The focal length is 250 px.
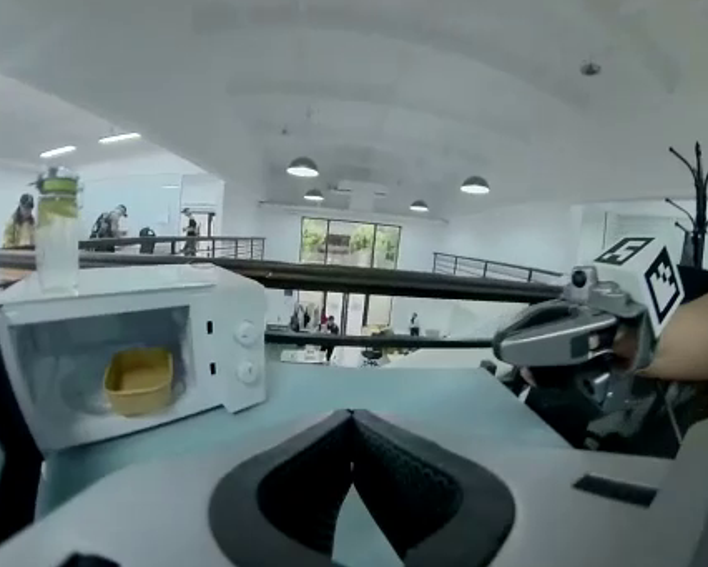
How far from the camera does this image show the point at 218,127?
126.48 inches

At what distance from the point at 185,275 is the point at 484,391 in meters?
0.734

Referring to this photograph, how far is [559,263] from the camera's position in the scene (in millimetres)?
3358

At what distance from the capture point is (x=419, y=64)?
2.436 metres

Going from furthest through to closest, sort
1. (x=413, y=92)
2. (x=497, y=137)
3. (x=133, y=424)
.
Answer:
(x=497, y=137)
(x=413, y=92)
(x=133, y=424)

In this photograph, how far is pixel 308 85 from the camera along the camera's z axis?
2.900 m

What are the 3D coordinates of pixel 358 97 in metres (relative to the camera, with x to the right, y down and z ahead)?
(0.075, -2.682, 3.142)

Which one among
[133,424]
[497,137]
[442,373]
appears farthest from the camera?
[497,137]

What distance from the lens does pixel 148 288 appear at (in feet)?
1.005

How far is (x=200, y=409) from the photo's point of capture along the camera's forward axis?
369mm

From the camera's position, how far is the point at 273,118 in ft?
11.721

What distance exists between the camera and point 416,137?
4.007 meters

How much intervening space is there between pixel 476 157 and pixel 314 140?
304.8 cm

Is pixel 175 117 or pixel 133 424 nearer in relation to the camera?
pixel 133 424

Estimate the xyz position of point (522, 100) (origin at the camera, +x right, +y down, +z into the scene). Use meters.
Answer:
(2.341, -2.529, 2.660)

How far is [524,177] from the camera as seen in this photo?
3848 millimetres

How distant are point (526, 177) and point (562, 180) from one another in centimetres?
71.2

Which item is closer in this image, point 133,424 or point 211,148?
point 133,424

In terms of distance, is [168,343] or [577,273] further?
[168,343]

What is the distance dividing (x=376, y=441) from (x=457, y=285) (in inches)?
29.84

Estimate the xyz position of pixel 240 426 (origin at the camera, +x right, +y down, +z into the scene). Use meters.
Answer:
(-0.203, 0.257, 0.388)

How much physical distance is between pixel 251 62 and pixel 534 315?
3822 mm

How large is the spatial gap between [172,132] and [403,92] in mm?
3049
